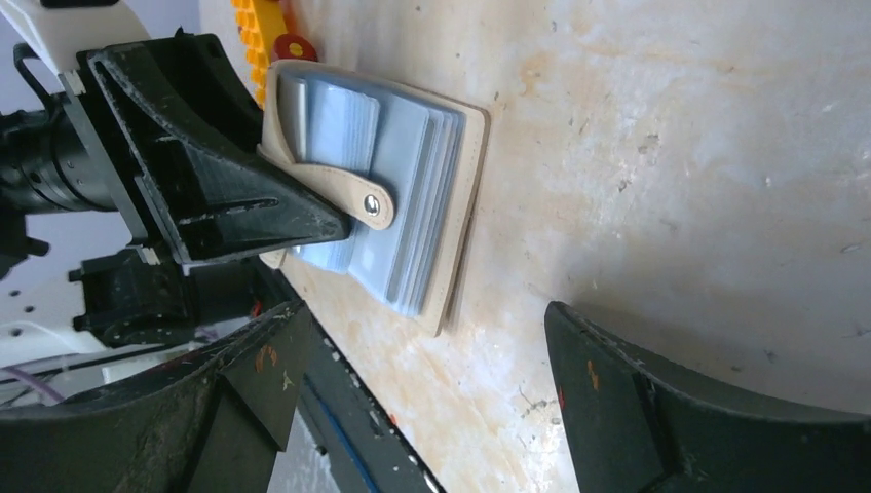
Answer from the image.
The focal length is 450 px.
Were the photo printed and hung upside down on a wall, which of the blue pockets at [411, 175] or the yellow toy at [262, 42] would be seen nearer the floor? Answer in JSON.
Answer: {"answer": "the yellow toy"}
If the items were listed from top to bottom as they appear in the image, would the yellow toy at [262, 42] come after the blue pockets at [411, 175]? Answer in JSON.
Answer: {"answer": "no"}
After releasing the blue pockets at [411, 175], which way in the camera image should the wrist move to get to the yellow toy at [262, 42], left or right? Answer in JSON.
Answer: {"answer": "left"}
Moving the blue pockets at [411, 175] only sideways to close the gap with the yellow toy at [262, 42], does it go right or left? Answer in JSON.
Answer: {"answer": "left"}
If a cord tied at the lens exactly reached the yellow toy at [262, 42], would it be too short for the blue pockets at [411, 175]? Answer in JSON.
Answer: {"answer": "no"}
